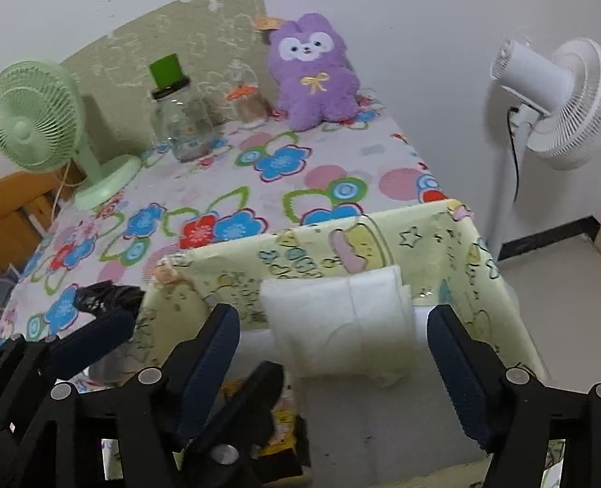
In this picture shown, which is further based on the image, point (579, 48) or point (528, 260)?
point (528, 260)

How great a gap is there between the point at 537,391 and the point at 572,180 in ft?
3.724

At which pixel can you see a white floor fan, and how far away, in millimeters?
(560, 99), 419 millimeters

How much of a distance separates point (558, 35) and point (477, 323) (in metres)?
0.815

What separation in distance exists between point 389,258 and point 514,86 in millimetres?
508

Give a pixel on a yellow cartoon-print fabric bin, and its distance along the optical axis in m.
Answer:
[313,249], 0.197 m

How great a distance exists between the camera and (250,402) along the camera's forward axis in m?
0.095

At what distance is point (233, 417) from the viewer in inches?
3.41

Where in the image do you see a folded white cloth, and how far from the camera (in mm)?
[340, 329], 190 mm

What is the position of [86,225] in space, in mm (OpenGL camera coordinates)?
(-389, 28, -506)

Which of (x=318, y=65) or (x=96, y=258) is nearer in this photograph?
(x=96, y=258)

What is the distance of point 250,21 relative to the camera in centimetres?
51.0

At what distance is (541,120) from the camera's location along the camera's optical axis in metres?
0.484

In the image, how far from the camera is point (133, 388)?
0.072 metres

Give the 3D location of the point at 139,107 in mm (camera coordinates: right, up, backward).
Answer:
(-353, 285, -606)

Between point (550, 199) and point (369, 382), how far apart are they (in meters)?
1.052

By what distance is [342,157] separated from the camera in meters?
0.429

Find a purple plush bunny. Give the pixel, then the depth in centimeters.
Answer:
[313, 73], 47.2 centimeters

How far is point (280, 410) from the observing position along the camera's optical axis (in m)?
0.181

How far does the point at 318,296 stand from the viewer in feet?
0.631

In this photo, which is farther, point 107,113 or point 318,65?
point 107,113
